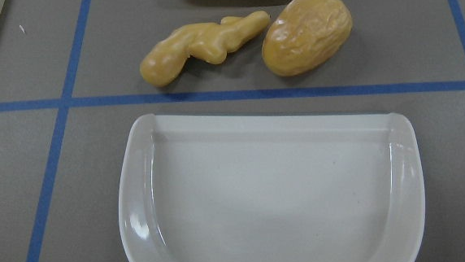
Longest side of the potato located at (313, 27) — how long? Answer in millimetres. 89 mm
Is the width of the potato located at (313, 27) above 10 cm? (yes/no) no
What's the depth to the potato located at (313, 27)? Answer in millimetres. 327 mm
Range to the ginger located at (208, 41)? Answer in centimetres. 35.4 cm
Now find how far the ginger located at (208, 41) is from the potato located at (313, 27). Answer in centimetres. 9.9 cm
